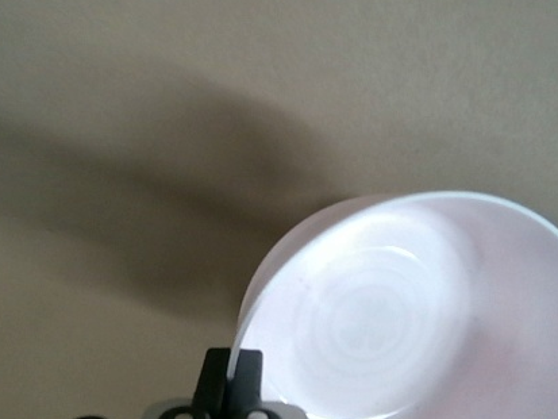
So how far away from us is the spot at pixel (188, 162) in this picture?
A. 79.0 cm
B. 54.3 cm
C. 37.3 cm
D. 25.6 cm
D
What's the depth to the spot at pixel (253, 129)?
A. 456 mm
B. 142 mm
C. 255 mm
C
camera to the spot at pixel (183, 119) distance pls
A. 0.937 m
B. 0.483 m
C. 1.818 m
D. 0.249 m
D
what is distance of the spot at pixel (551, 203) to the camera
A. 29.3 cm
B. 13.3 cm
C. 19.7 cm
A
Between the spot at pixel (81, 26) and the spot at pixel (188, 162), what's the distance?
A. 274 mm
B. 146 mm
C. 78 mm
C
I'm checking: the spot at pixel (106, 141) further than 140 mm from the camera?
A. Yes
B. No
A
